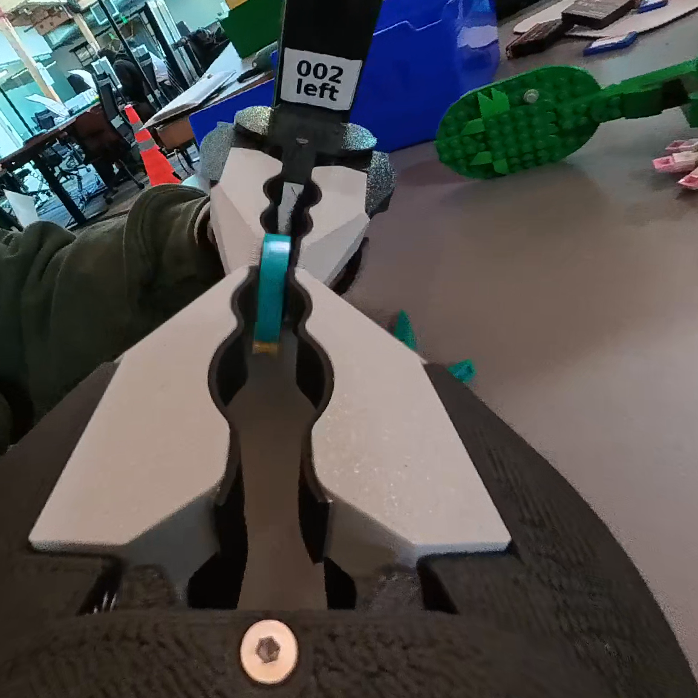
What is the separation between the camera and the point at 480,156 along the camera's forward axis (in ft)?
1.102

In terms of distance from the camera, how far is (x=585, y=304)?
0.235 m

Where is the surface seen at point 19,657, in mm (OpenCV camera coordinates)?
(-34, 32, 48)

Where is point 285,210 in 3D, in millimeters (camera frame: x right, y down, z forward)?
(-33, -70, 236)

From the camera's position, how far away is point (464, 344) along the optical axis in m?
0.242

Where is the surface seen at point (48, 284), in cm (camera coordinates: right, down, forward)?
(-22.9, -4.9, 33.4)

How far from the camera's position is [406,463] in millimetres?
79

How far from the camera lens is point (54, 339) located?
32.8 cm

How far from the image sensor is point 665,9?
1.497 ft

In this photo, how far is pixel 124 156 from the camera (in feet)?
14.548

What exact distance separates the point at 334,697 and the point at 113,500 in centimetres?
3.8

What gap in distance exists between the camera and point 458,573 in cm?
6.6

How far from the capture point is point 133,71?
4170 mm
